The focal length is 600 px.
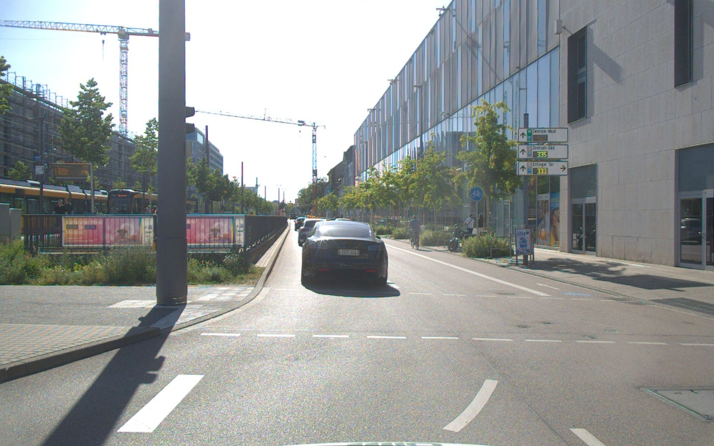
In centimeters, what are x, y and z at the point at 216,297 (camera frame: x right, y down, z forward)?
(-269, 136, 1103)

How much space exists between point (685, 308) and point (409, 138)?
53.2 meters

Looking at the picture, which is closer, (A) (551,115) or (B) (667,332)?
(B) (667,332)

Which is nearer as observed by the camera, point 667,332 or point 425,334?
point 425,334

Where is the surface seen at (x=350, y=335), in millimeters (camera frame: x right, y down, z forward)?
(-165, 1435, 7776)

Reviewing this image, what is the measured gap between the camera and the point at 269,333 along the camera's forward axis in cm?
781

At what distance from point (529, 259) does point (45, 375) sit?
20406 mm

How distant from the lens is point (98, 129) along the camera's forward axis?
24.2 metres

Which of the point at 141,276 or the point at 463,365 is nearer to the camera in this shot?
the point at 463,365

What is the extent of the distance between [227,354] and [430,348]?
2.33 m

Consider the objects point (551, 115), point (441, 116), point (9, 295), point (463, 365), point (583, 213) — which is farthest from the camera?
point (441, 116)

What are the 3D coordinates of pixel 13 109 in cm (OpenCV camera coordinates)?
(-903, -270, 1551)

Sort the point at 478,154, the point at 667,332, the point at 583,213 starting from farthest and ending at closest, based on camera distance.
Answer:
the point at 478,154
the point at 583,213
the point at 667,332

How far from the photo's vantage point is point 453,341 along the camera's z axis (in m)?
7.55

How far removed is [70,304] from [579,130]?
21.5 m

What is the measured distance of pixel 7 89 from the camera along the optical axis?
1510 cm

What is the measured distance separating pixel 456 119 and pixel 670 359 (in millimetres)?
39469

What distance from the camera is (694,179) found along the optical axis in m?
18.3

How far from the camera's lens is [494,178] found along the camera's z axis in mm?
26381

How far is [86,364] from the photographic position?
19.8ft

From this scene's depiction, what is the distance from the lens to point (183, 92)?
976 centimetres

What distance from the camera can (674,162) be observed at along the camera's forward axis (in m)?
19.1

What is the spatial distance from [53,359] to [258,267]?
10.3 m
